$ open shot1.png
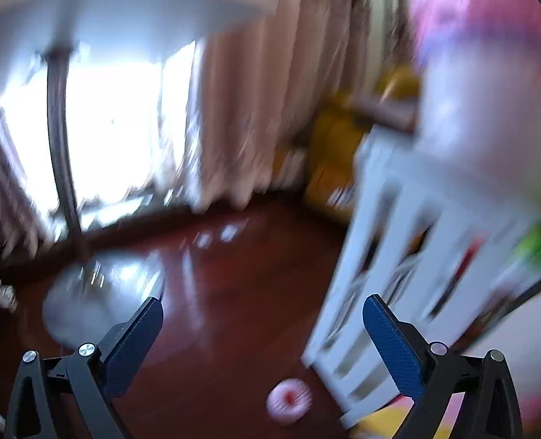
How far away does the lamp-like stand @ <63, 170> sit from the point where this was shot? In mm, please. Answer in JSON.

{"estimate_mm": 363}

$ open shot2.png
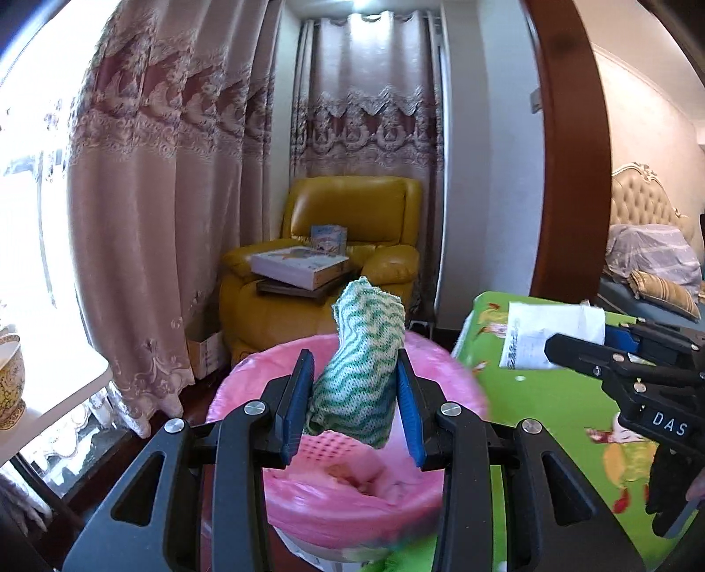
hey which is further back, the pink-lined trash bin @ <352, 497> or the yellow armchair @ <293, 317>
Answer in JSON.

{"estimate": "yellow armchair"}

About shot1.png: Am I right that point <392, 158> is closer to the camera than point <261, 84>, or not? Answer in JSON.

{"estimate": true}

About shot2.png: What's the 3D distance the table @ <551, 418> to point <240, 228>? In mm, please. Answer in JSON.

{"estimate_mm": 1549}

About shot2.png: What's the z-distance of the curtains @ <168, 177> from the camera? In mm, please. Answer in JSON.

{"estimate_mm": 792}

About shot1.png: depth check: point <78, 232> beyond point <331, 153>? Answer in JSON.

{"estimate": false}

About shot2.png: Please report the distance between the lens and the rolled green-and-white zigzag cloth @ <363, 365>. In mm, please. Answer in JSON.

{"estimate_mm": 101}

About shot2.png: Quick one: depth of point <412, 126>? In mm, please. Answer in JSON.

{"estimate_mm": 1542}

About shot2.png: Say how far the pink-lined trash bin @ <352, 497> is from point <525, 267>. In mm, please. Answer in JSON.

{"estimate_mm": 976}

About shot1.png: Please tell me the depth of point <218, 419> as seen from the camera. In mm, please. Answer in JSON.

{"estimate_mm": 339}

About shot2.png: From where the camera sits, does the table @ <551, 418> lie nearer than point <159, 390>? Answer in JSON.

{"estimate": true}

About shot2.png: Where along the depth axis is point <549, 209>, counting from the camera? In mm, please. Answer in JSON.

{"estimate_mm": 654}

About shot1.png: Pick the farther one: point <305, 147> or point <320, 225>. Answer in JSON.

{"estimate": "point <305, 147>"}

